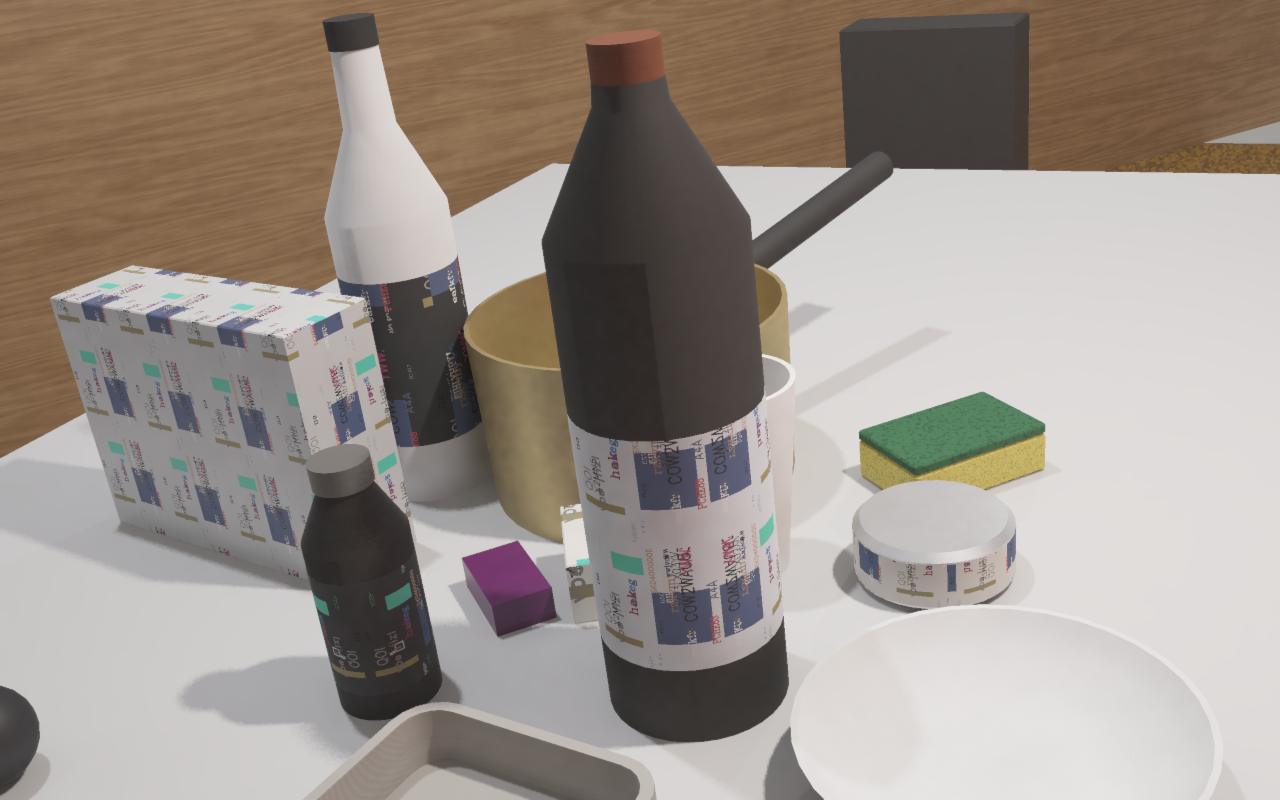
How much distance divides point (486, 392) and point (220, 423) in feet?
0.506

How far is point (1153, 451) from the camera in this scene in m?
0.805

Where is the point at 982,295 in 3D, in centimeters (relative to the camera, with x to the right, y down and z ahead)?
(27.9, -8.5, 107.4)

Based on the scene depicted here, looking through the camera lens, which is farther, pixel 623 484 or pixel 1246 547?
pixel 1246 547

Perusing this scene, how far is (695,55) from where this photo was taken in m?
3.686

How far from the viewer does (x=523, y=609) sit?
0.704m

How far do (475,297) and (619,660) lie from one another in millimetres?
661

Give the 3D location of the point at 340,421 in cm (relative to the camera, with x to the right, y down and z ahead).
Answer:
(-16.8, 1.2, 74.0)

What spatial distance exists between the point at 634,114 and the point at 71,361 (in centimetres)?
48.4

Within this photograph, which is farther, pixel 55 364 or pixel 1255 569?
pixel 55 364

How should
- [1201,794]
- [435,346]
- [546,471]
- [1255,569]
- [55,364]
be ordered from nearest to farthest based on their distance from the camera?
[1201,794], [1255,569], [546,471], [435,346], [55,364]

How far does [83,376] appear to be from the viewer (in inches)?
32.66

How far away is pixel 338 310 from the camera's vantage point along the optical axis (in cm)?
72.8

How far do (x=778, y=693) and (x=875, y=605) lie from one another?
0.096 m

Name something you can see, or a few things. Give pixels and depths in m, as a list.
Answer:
- bottle (367, 589): 0.619 m

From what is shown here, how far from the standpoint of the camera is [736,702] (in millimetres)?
601

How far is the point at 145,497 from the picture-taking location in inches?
33.35

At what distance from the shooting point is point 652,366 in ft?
1.736
